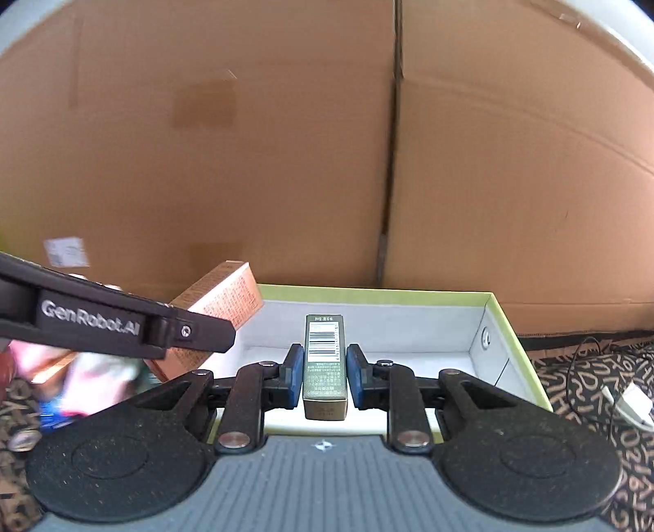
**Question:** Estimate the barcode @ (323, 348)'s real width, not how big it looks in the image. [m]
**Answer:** The estimated width of the barcode @ (323, 348) is 0.013 metres.

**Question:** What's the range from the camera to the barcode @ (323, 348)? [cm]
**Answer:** The depth of the barcode @ (323, 348) is 12.7 centimetres.

